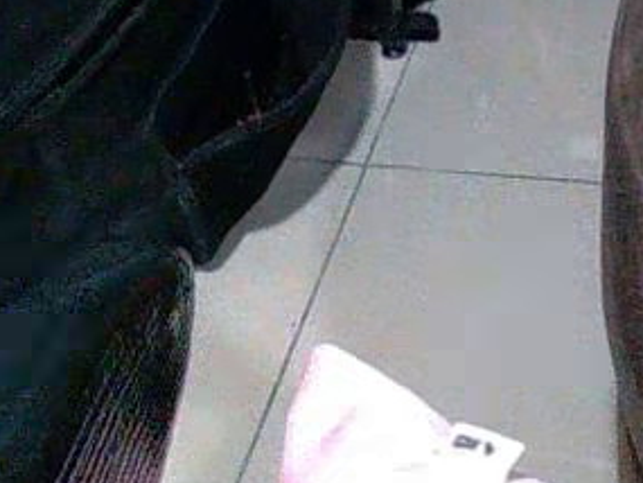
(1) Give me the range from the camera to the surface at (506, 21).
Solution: 97.5 cm
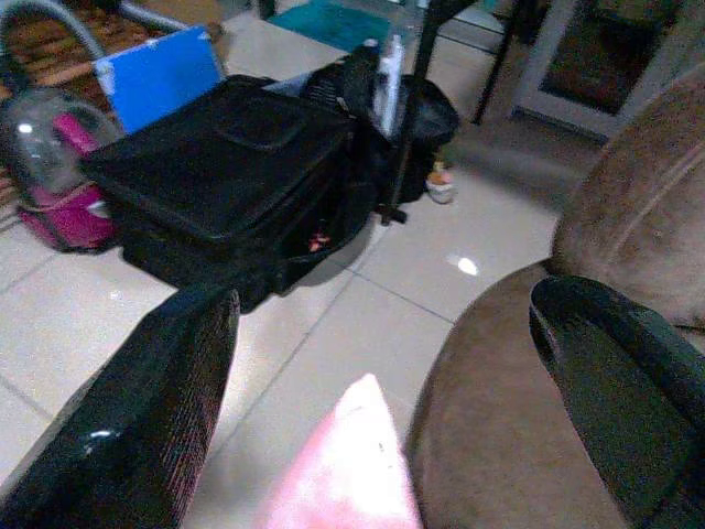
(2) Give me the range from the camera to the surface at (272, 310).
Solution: 93.7 cm
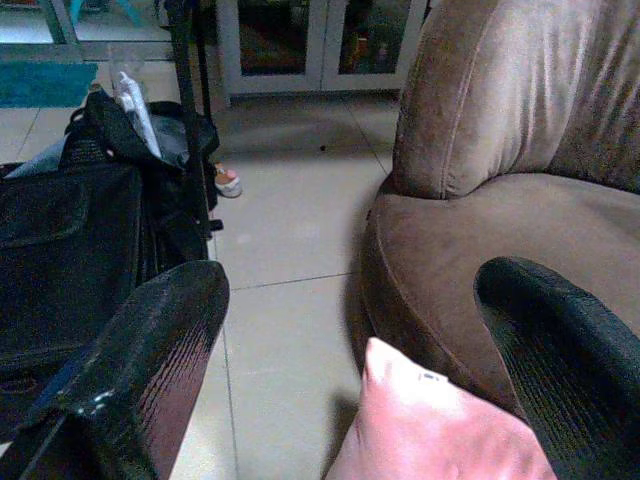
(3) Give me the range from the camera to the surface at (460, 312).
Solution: 51.4 cm
